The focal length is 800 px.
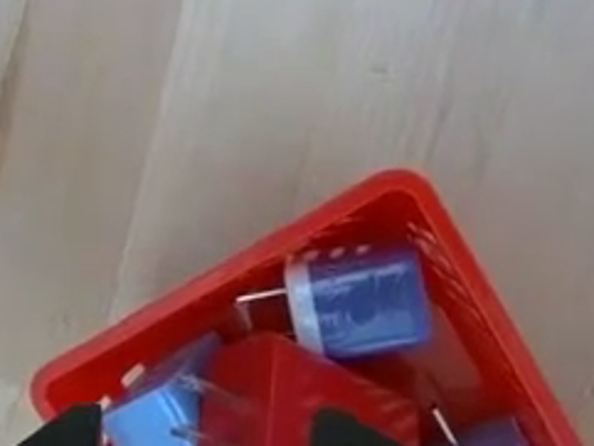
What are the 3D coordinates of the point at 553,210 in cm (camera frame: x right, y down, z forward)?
(6.8, -0.2, 23.8)

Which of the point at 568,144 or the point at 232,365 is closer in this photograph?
the point at 232,365

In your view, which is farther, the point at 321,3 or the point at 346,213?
the point at 321,3

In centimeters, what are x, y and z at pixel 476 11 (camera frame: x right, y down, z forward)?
(4.5, -5.5, 23.1)

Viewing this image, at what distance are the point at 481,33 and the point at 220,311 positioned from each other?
10.2 cm

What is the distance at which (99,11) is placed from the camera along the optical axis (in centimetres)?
24.0

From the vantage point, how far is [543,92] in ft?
0.765

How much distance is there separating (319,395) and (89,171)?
10.2cm

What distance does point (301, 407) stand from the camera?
20.1 cm

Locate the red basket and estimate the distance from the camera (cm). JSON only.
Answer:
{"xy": [467, 294], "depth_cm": 19.5}

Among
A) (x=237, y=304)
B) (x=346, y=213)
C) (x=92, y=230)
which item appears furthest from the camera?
(x=92, y=230)

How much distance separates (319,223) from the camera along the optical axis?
0.187 metres

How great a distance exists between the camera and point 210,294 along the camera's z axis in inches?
7.65

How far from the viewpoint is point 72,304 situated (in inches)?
10.06

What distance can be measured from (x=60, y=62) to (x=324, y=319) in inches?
4.45

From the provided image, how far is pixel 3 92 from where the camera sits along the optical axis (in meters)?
0.246

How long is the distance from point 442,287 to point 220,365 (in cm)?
6.4

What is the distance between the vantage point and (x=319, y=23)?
0.235 metres
